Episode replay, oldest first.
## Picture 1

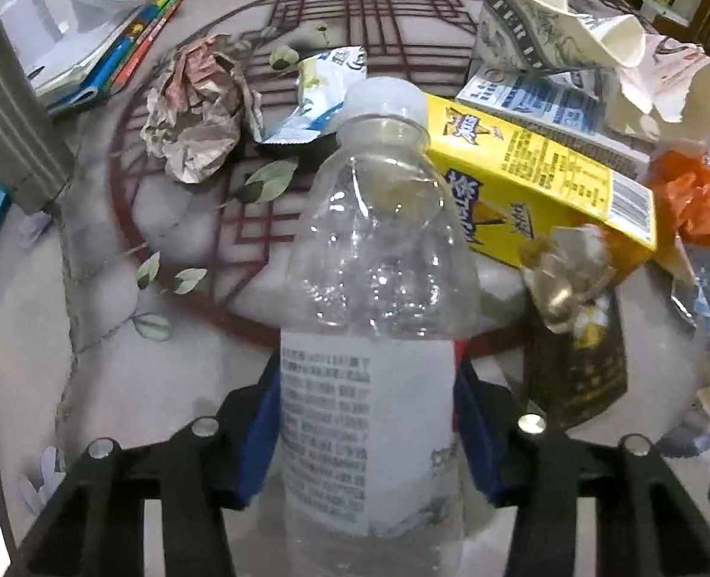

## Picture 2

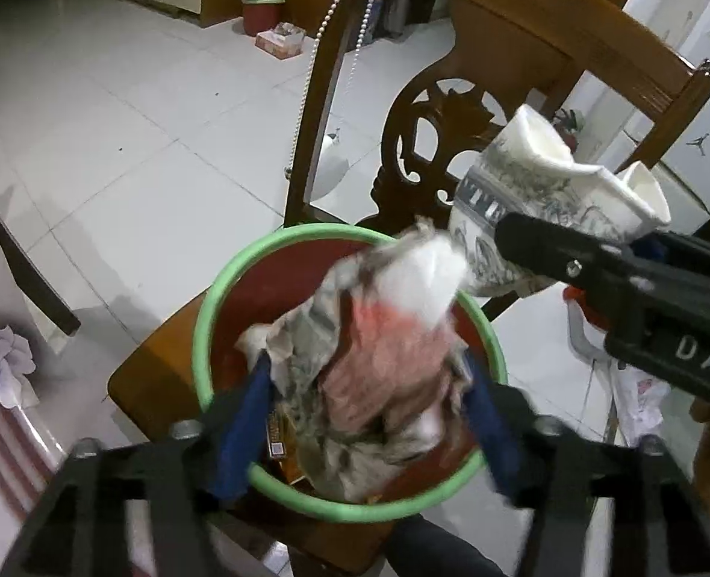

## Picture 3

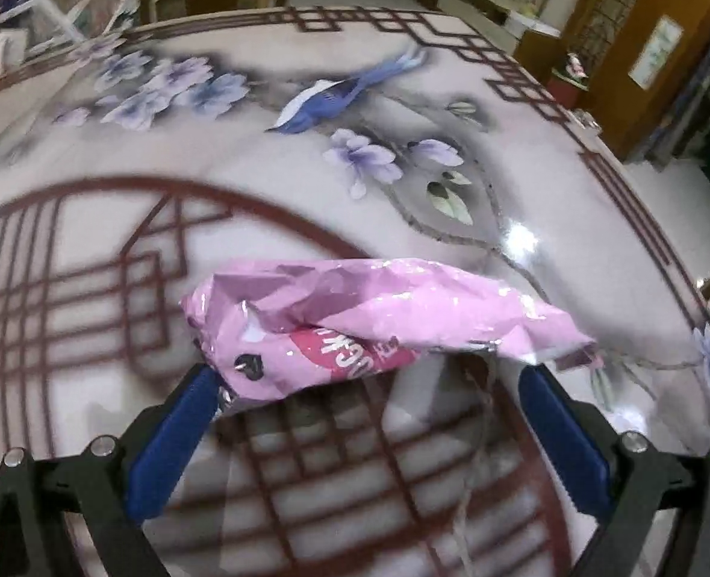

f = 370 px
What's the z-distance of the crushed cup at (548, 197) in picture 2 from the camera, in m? 0.111 metres
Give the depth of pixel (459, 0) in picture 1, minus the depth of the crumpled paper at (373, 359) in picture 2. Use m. 0.186 metres
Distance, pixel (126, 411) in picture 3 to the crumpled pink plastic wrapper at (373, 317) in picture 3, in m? 0.105 metres
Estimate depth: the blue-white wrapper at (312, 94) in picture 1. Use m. 0.182 metres
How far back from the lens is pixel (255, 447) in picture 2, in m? 0.094 metres
